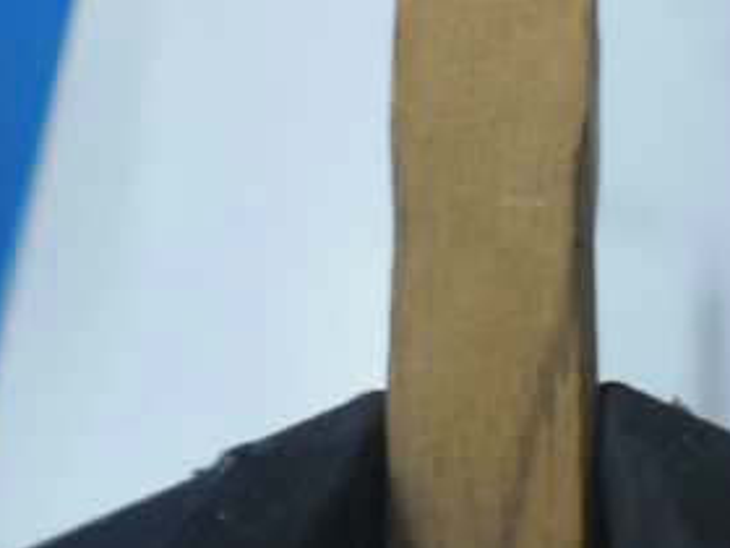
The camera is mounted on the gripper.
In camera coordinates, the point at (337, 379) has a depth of 35.1 cm.
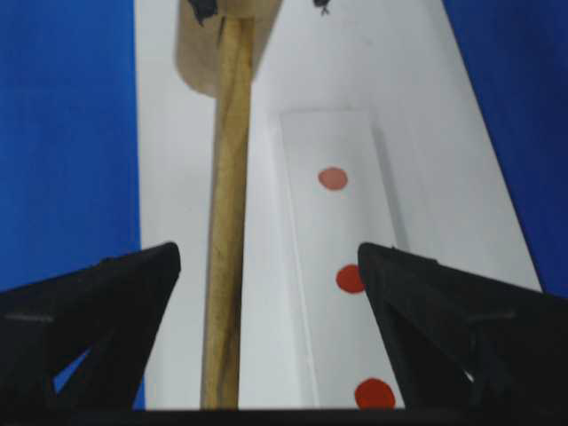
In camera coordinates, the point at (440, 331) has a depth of 10.0 cm.
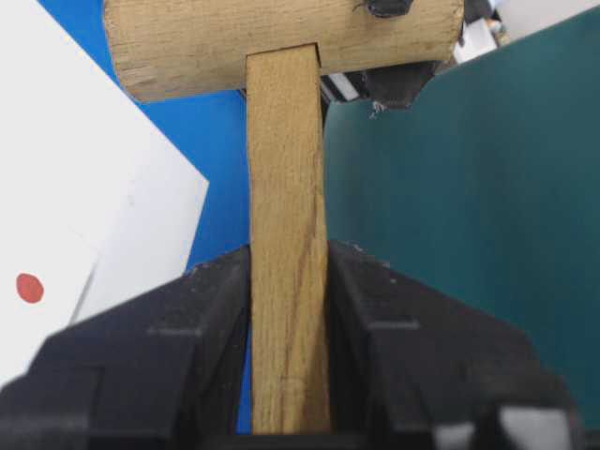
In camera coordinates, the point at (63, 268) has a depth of 35.6 cm.
